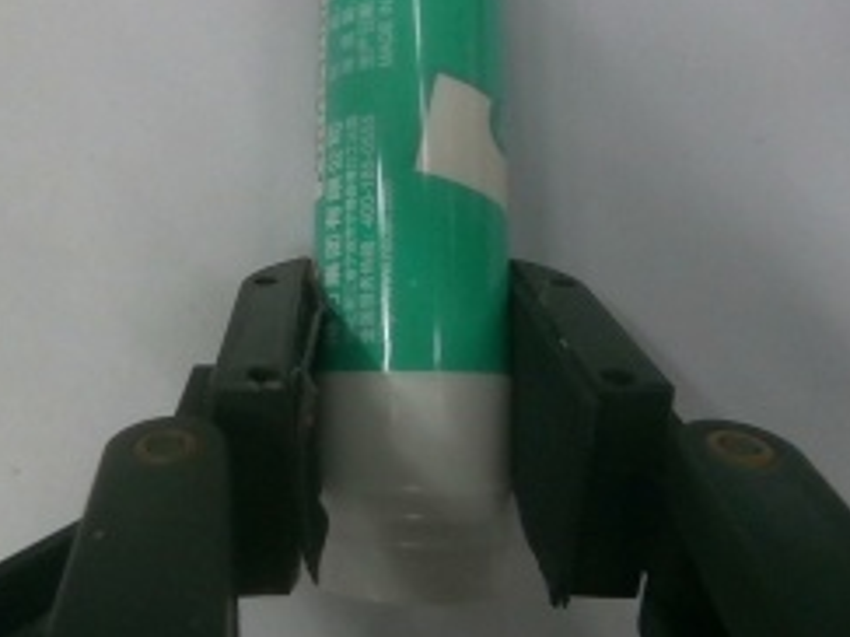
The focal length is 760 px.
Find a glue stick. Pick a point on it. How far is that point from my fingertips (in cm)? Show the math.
Where the fingertips would meet: at (391, 331), depth ≈ 11.2 cm
Glue stick: at (411, 162), depth ≈ 8.5 cm
Ahead = object depth - fingertip depth = 8.5 - 11.2 = -2.7 cm
Right of the fingertips ≈ 0.0 cm
Down from the fingertips ≈ -2.0 cm
Distance = √(ahead² + right² + down²) = √((-2.7)² + 0.0² + (-2.0)²) = 3.4 cm
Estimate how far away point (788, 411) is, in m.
0.110
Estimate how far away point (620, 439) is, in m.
0.071
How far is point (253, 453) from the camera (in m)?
0.072
